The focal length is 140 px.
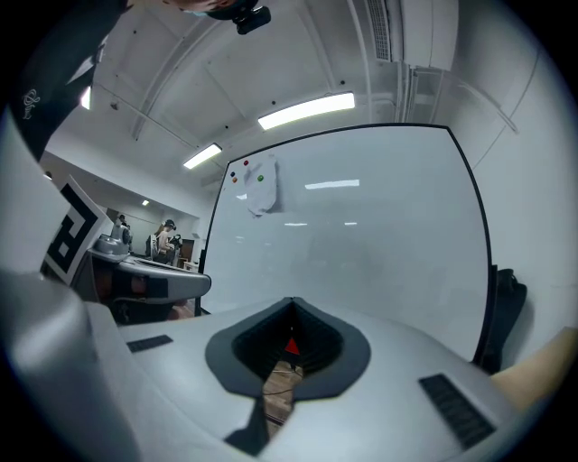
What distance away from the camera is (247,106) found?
167.9cm

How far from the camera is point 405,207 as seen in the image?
34.9 cm

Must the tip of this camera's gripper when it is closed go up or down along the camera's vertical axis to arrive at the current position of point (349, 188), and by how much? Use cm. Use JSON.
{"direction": "up", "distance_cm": 19.6}

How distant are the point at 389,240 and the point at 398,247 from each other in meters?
0.03

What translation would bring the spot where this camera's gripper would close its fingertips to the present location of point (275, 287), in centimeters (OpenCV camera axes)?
(-5.2, 15.7, 36.2)

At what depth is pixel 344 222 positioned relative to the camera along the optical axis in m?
0.42

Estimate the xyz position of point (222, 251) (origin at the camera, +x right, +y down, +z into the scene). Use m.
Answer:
(-0.347, 0.110, 0.631)

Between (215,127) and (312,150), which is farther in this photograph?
(215,127)

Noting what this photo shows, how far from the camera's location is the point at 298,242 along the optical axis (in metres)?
0.47

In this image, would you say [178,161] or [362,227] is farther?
[178,161]

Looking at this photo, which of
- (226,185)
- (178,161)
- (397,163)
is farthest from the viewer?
(178,161)

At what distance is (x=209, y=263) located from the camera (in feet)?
2.15

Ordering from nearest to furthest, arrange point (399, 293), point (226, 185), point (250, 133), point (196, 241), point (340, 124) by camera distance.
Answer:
1. point (399, 293)
2. point (226, 185)
3. point (340, 124)
4. point (250, 133)
5. point (196, 241)

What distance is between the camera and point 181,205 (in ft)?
10.25

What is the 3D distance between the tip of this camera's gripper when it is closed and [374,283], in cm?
35.2

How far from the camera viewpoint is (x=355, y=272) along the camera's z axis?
1.221 feet

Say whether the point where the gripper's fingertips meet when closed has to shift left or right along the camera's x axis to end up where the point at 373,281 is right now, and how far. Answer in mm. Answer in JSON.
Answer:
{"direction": "right", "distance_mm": 239}

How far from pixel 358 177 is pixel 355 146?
5.92 inches

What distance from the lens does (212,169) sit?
3118 millimetres

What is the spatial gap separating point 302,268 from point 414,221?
0.38m

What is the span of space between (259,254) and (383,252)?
0.43 metres

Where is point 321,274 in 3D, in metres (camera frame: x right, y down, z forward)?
(0.094, 0.144, 0.413)

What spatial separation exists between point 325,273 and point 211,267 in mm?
579

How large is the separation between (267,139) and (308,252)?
2623 mm

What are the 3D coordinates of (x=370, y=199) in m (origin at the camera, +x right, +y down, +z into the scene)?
(0.254, -0.096, 0.401)

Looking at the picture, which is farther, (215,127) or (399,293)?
(215,127)

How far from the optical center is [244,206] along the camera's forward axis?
635 millimetres
